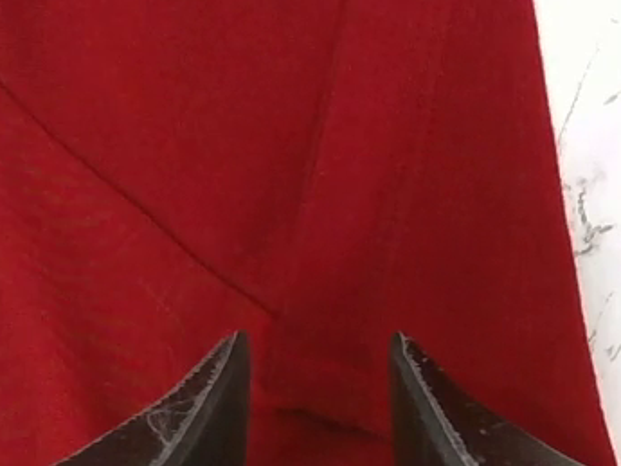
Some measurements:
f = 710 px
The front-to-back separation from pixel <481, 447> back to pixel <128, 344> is 3.1 inches.
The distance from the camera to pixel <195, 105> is 6.7 inches.
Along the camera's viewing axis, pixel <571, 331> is 6.5 inches out.
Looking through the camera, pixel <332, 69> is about 6.7 inches away.
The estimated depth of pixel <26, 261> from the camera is 6.7 inches.
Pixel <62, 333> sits 6.6 inches from the camera.
